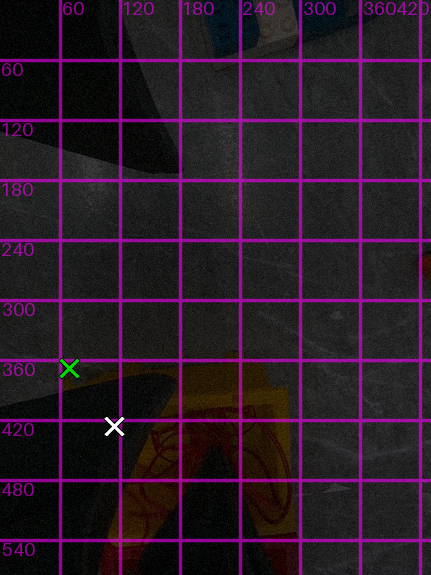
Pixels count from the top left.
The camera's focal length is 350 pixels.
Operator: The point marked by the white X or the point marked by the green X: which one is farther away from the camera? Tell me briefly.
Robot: The farther one is the point marked by the green X.
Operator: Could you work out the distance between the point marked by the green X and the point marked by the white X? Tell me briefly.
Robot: Somewhere around 256 mm.
